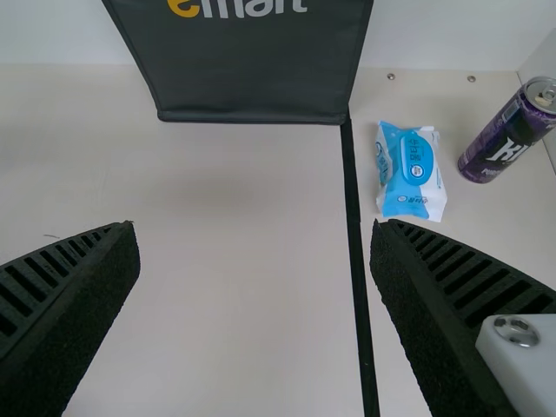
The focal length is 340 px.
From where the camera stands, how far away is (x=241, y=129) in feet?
1.738

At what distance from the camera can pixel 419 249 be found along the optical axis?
98 mm

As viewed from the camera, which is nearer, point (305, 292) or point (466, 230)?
point (305, 292)

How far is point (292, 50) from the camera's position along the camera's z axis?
418 millimetres

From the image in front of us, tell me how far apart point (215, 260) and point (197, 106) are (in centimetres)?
23.5

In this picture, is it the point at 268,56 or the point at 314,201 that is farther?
the point at 314,201

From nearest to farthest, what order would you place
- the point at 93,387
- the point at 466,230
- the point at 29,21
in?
1. the point at 93,387
2. the point at 466,230
3. the point at 29,21

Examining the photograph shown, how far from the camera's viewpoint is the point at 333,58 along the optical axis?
432 mm

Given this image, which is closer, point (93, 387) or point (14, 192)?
point (93, 387)

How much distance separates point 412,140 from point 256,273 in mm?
271

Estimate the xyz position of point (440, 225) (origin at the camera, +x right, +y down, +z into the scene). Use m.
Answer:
(0.222, 0.024, 0.469)

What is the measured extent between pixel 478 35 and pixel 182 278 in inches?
22.69

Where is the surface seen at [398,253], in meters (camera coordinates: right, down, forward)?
(0.033, 0.012, 0.094)

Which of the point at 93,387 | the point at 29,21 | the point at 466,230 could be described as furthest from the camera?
the point at 29,21

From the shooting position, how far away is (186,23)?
0.381 metres

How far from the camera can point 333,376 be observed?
386 millimetres

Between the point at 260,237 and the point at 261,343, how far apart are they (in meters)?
0.132

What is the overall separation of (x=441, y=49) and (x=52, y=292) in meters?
0.643

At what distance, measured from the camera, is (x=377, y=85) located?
57.4 centimetres

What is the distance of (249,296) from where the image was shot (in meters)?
0.422

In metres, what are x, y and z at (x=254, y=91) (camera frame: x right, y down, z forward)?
(-0.034, -0.165, 0.484)

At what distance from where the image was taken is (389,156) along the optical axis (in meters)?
0.462

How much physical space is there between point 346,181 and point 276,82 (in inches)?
6.67
